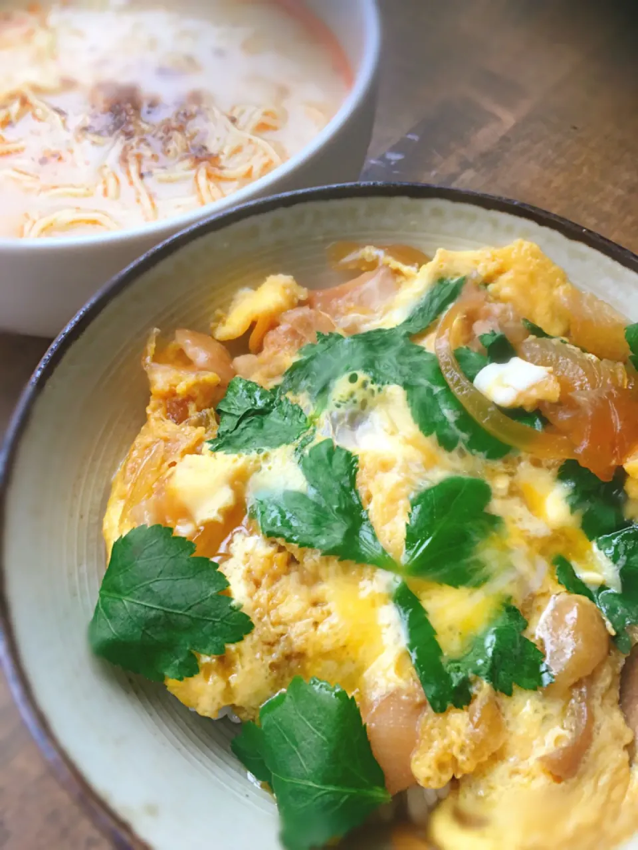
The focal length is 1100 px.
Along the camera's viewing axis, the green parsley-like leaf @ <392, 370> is 29.3 centimeters out.
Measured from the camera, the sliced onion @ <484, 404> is 28.2 centimeters away.
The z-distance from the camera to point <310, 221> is 32.0 centimeters.
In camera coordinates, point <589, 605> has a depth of 26.6 centimeters.
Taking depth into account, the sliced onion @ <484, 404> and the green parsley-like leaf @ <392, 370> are 2.7 centimeters apart.
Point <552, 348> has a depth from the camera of 29.4 centimeters.
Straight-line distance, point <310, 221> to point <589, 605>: 13.5 centimeters.
